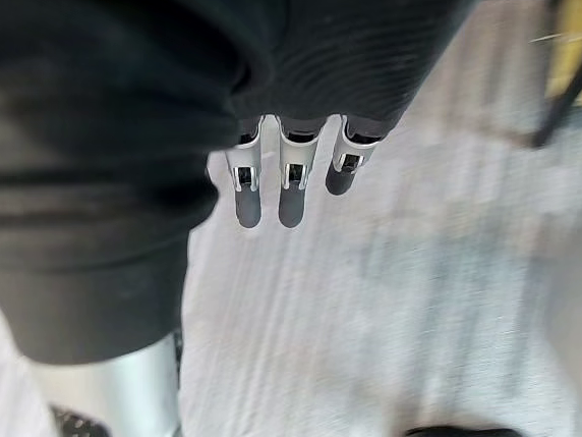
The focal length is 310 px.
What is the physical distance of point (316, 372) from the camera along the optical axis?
0.558 m

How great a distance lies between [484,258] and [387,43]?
54.1 cm

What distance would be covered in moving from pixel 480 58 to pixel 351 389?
632mm

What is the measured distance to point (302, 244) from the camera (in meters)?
0.625

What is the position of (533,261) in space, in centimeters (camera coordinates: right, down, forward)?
(37.1, 6.6, 48.8)

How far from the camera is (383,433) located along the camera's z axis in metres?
0.501

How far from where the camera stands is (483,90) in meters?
0.570

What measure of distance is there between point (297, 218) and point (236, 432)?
594mm

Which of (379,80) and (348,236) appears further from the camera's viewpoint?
(348,236)

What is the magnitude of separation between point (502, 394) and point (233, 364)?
0.463 meters

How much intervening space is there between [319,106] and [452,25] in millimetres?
32

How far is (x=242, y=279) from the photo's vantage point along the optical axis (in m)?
0.654

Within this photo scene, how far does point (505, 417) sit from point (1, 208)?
621 mm

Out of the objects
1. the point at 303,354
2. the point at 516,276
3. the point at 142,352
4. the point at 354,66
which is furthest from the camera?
the point at 303,354

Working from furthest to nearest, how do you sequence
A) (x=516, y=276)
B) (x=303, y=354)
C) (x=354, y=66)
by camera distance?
(x=303, y=354) → (x=516, y=276) → (x=354, y=66)

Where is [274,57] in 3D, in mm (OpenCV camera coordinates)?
(-3, -31, 62)

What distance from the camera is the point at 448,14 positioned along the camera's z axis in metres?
0.062

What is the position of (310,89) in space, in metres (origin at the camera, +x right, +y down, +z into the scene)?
(0.005, -0.031, 0.077)

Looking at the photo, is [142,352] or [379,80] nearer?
[142,352]

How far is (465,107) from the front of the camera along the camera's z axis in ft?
1.884

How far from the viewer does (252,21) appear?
0.161 feet

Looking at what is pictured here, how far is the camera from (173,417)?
5.8 centimetres

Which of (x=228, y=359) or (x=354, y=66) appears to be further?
(x=228, y=359)
